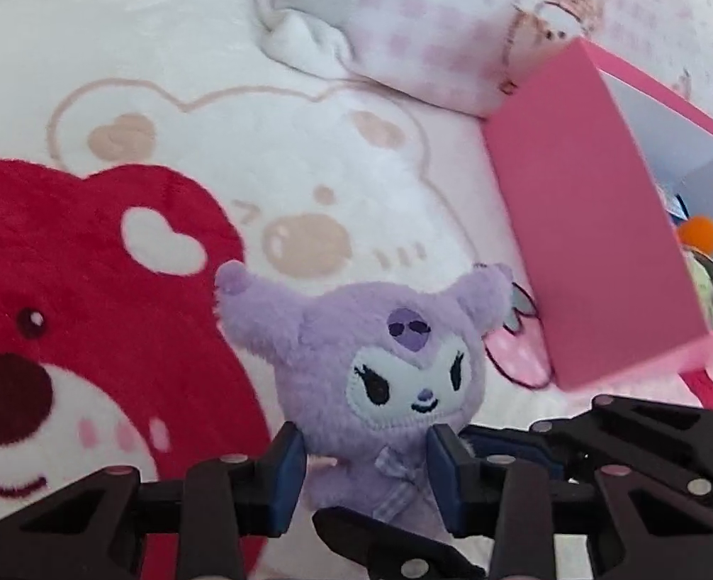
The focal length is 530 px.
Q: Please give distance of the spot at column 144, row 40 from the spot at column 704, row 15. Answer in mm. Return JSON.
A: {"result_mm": 517}
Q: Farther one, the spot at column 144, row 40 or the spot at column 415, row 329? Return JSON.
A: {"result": "spot at column 144, row 40"}
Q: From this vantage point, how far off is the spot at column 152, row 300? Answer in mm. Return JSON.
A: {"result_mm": 216}
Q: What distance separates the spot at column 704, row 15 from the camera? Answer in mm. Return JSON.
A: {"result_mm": 403}
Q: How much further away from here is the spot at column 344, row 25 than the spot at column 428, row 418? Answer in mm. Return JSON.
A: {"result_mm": 144}
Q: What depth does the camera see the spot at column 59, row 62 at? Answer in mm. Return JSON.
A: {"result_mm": 231}
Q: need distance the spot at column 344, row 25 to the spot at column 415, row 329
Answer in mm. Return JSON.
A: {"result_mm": 226}
